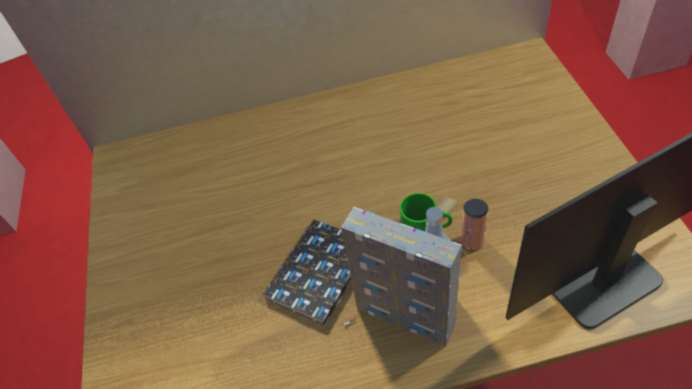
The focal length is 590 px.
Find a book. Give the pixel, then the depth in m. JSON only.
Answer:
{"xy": [313, 274], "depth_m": 1.346}

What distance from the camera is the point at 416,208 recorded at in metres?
1.42

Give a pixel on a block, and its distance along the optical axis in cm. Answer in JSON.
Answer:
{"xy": [447, 204], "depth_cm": 143.1}

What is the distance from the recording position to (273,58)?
5.359ft

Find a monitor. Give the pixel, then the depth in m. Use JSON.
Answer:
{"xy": [603, 240], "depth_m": 1.130}

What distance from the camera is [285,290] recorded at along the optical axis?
1.33 m

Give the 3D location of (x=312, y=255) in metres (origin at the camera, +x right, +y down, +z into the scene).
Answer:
(-0.078, 0.141, 1.379)

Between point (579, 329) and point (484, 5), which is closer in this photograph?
point (579, 329)

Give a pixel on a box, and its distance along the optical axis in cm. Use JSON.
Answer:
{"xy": [403, 274], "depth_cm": 108.0}

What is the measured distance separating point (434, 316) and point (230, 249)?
0.55 metres

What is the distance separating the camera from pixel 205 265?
1419 millimetres

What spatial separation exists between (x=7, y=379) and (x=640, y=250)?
2.30 m

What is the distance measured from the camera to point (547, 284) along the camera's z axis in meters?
1.14

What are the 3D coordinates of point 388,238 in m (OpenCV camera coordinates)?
(0.075, 0.078, 1.036)

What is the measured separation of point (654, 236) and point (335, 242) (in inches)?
28.38

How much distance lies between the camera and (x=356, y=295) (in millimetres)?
1249

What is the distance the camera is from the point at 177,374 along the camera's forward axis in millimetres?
1252

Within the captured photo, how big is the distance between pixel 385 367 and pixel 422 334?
0.10 metres

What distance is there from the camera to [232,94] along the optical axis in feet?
5.56

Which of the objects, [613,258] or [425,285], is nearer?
[425,285]

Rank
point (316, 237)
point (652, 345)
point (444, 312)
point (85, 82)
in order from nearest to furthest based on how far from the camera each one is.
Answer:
1. point (444, 312)
2. point (316, 237)
3. point (85, 82)
4. point (652, 345)
